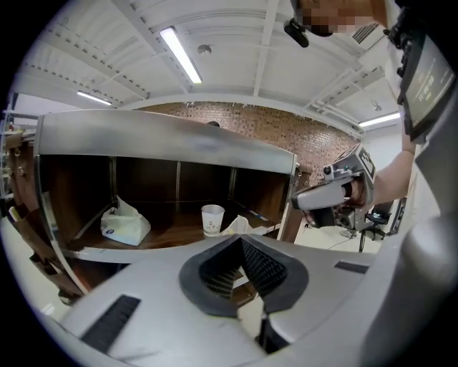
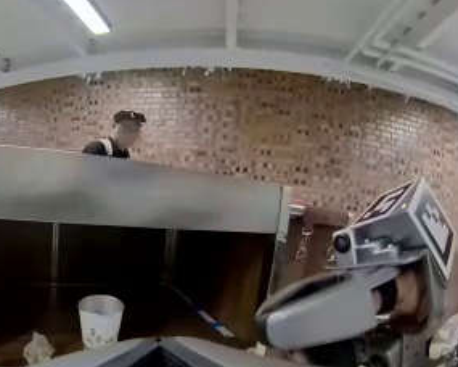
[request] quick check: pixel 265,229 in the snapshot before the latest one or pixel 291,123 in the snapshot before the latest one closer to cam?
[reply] Pixel 265,229 in the snapshot before the latest one.
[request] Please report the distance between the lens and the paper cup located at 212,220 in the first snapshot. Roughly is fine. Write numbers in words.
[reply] Twelve inches.
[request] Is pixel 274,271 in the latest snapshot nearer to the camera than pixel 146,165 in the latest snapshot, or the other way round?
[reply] Pixel 146,165 in the latest snapshot.
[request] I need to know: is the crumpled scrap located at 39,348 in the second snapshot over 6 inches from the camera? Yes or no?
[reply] Yes.
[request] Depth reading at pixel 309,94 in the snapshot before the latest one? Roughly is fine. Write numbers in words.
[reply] Sixty-five inches.
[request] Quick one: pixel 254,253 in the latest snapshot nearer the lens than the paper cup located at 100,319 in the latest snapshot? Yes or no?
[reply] No.
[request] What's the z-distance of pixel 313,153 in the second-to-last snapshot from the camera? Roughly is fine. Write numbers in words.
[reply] Ninety inches.
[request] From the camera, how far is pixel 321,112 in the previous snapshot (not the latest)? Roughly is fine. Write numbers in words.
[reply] Seventy-eight inches.
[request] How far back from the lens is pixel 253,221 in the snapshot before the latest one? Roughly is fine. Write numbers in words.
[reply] Eighteen inches.
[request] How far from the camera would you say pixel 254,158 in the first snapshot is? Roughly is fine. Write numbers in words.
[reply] Ten inches.
